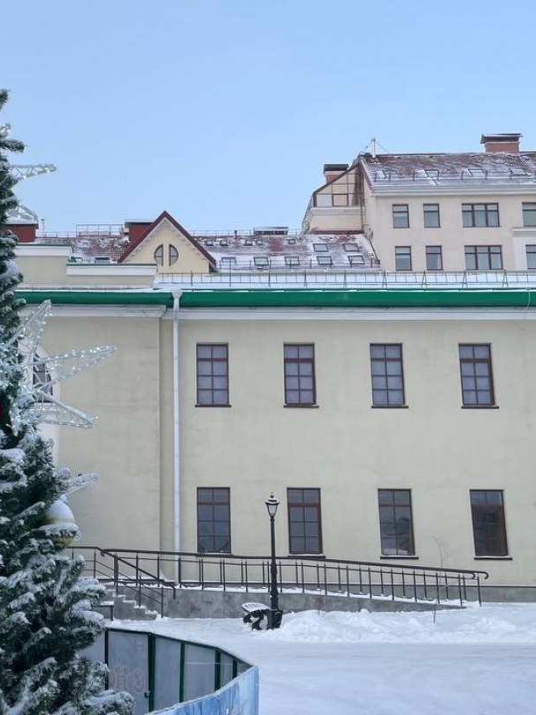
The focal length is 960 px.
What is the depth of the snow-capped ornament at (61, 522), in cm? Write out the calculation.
Endpoints: (50, 504), (74, 540)
Actual size: about 23.9 cm
Size in the image = sqrt((74 - 50)^2 + (540 - 504)^2) = 43 px
Depth = focal length * actual size / size in the image = 960 * 23.9 / 43 = 533.6 cm
